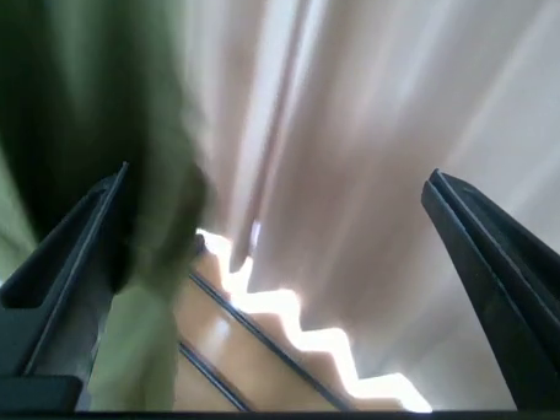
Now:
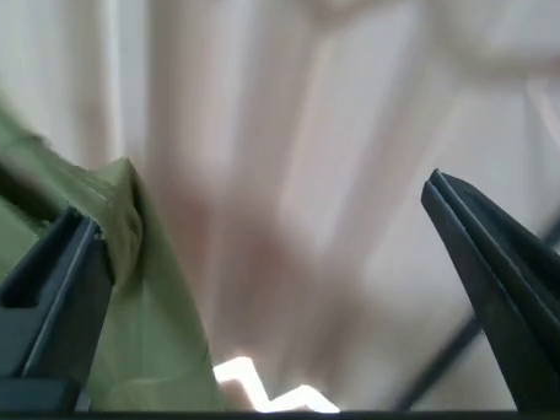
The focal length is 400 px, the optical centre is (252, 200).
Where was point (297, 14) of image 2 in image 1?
out of view
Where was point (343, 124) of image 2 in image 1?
out of view
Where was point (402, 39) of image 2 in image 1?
out of view
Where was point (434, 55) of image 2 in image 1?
out of view
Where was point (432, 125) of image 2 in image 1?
out of view
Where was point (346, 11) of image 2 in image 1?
out of view
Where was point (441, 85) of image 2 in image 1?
out of view
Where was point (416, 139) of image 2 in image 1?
out of view
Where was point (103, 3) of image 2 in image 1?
out of view
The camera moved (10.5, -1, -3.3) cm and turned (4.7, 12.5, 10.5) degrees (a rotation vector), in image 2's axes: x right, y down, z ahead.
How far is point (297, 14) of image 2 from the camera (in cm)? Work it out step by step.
Same point in image 1: out of view, so can't triangulate
Estimated depth ≈ 47.4 cm
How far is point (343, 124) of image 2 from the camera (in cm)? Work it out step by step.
Same point in image 1: out of view, so can't triangulate
Estimated depth ≈ 53.4 cm
